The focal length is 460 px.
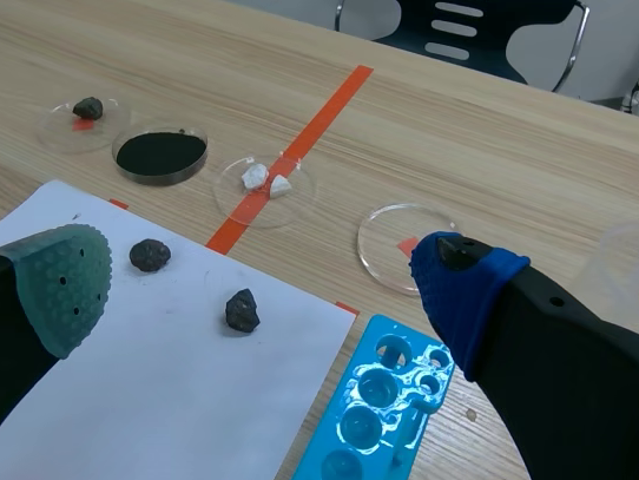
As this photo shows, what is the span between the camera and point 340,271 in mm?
369

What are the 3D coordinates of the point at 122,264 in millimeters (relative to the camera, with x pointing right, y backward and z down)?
(-156, -358, 19)

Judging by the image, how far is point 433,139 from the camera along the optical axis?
48.1 centimetres

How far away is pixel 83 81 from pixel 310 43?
278 mm

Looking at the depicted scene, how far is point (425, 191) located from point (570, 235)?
0.429 feet

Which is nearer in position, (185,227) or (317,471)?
(317,471)

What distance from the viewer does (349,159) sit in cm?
45.3

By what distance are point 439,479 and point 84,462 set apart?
0.697 ft

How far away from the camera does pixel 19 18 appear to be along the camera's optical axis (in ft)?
1.927

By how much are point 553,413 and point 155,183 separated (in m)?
0.391

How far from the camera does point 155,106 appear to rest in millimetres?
488

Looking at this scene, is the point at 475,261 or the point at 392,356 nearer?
the point at 475,261

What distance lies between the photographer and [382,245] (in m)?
0.386

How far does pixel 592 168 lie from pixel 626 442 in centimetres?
47.4

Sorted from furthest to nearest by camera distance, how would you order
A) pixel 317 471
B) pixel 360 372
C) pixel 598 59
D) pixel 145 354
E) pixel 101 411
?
1. pixel 598 59
2. pixel 145 354
3. pixel 101 411
4. pixel 360 372
5. pixel 317 471

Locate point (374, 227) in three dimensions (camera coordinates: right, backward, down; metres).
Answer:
(0.047, -0.399, -0.011)

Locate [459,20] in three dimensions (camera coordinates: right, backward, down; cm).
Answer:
(33.3, -109.8, -52.4)

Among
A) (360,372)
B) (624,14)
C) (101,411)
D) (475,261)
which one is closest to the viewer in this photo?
(475,261)

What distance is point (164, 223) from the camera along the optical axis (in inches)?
15.24

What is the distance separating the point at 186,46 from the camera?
0.567 m

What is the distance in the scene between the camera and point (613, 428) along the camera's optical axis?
0.227 feet

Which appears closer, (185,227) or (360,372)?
(360,372)

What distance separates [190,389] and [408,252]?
0.198 meters
